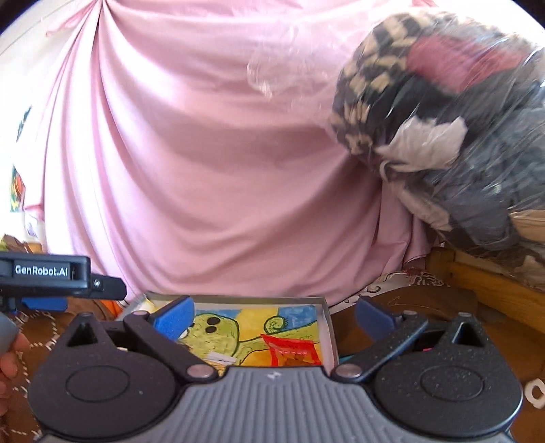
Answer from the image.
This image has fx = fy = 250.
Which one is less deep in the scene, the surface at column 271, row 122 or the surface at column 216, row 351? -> surface at column 216, row 351
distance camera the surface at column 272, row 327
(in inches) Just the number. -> 15.7
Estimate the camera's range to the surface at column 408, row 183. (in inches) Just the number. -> 12.9
